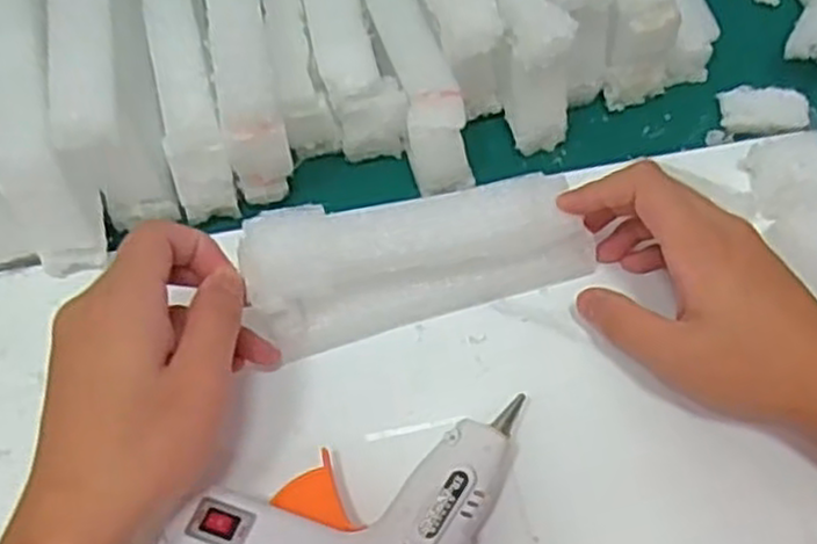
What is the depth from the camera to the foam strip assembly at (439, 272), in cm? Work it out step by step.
Edge pixels: (244, 317), (579, 218)
Real size parallel to the image plane: about 16.4 cm
Apparent size = sqrt((579 - 244)^2 + (317 - 218)^2) = 349 px
Focal length: about 850 px
Distance = focal length * real size / apparent size = 850 * 16.4 / 349 = 39.9 cm
